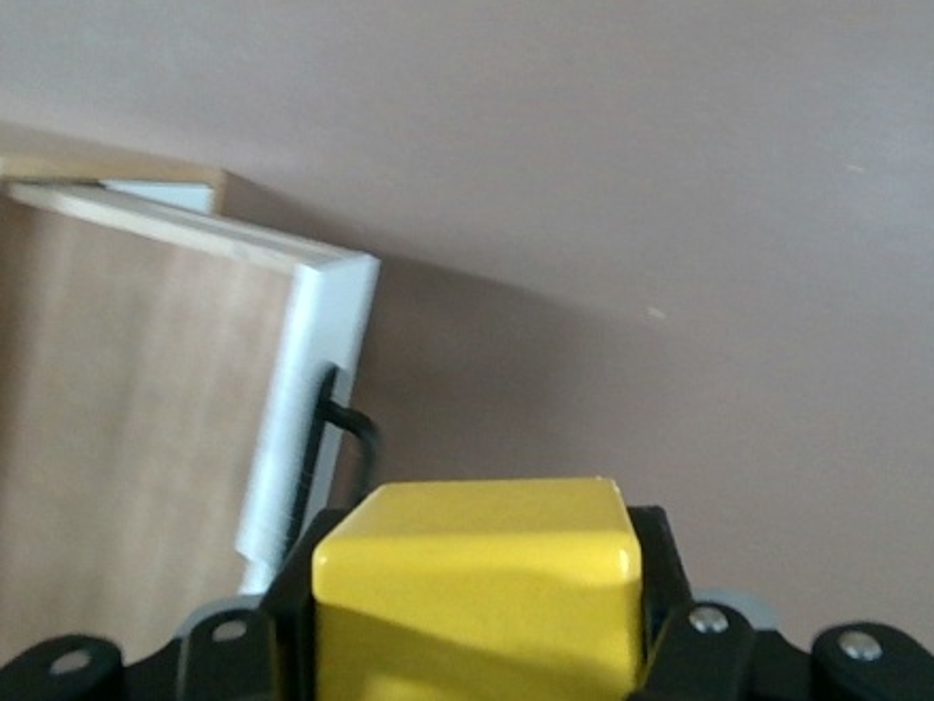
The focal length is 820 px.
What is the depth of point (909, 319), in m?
0.496
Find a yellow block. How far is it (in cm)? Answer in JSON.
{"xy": [480, 629], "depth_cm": 12.7}
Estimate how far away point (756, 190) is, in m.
0.508
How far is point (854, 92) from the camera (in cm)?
49.5
